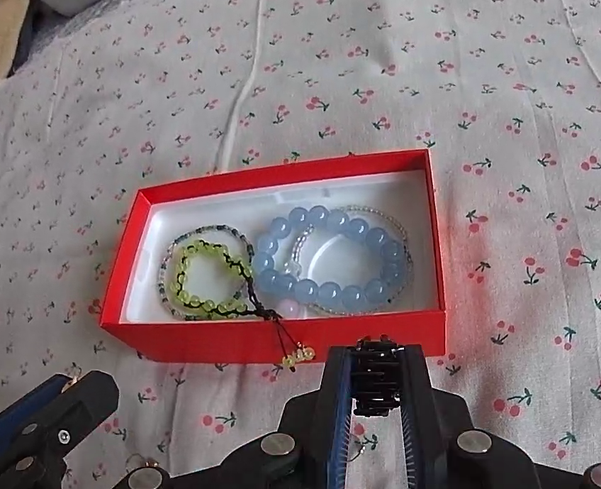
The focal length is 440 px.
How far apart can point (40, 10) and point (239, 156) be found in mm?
847

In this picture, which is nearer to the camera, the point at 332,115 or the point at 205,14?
the point at 332,115

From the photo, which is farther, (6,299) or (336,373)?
(6,299)

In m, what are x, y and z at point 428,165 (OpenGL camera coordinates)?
(0.063, 0.040, -0.207)

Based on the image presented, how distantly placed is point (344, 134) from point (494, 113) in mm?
107

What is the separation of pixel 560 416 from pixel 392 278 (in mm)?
106

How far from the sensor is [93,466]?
0.760 feet

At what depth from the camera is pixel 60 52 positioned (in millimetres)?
505

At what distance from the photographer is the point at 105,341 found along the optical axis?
0.275 m

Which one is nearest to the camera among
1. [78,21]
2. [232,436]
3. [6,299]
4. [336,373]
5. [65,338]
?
[336,373]

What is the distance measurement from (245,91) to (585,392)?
1.115 feet

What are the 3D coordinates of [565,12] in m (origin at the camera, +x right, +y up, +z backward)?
(0.234, 0.219, -0.304)

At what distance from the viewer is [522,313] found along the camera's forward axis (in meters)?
0.199

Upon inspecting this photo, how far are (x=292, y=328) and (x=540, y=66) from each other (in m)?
0.285

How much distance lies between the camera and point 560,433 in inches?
6.37

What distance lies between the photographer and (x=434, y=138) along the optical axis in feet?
0.913

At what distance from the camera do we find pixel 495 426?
175 mm

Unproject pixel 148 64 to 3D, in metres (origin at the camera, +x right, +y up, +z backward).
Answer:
(-0.176, 0.196, -0.435)

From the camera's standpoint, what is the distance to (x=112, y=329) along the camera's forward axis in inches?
8.62

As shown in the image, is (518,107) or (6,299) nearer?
(518,107)

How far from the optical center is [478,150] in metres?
0.264

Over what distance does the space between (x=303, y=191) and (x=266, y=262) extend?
0.047m

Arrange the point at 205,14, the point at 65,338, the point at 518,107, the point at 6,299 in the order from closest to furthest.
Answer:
the point at 518,107, the point at 65,338, the point at 6,299, the point at 205,14
